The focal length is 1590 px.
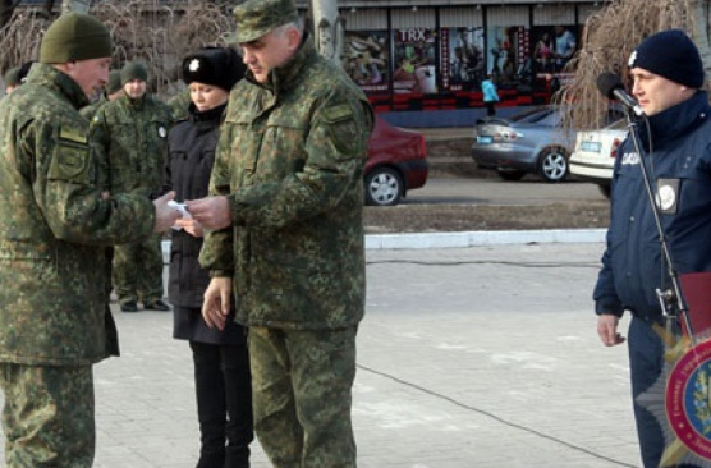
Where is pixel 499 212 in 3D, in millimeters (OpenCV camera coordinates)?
(1876, -275, 20717)

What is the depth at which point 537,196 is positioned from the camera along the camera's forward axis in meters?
26.5

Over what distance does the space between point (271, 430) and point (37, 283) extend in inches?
43.0

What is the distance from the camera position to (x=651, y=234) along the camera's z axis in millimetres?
5332

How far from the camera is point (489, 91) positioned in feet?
138

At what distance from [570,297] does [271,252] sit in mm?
8121

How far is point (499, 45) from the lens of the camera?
47868mm

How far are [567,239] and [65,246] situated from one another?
13.0 m

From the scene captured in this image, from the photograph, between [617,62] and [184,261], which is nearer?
[184,261]

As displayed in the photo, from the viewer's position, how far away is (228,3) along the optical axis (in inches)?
1218

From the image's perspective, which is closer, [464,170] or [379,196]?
[379,196]

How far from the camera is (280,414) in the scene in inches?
231

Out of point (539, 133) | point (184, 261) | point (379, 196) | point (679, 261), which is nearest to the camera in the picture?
point (679, 261)

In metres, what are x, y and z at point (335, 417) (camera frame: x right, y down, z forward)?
(-0.07, 0.65, 5.68)

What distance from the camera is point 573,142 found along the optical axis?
25058 millimetres

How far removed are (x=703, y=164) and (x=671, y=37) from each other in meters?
0.48

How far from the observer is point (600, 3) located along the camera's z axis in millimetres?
48316

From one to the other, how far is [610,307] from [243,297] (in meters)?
1.33

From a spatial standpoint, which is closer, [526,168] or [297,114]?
[297,114]

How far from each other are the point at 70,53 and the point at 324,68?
0.90 meters

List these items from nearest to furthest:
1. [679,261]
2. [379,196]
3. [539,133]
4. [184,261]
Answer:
[679,261] < [184,261] < [379,196] < [539,133]

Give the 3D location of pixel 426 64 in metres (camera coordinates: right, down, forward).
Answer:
(2.11, -5.04, 47.24)

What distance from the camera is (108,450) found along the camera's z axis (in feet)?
25.8
